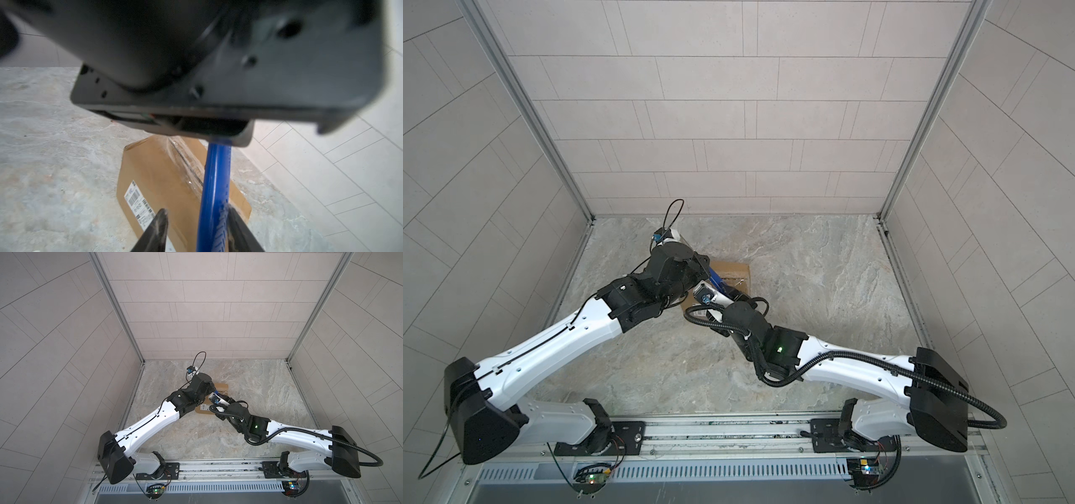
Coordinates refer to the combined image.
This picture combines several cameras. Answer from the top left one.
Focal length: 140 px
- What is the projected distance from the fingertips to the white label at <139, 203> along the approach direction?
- 0.086 metres
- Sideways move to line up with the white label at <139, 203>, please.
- 0.078 metres left
